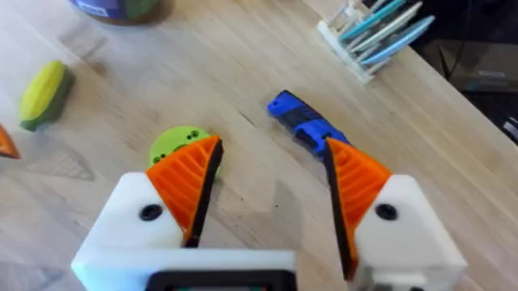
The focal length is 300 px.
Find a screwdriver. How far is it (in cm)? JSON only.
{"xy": [301, 121], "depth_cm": 40.9}
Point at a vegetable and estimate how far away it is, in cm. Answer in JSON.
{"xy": [42, 95], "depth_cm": 34.0}
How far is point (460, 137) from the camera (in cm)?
52.0
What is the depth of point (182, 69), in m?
0.422
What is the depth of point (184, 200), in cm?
15.3
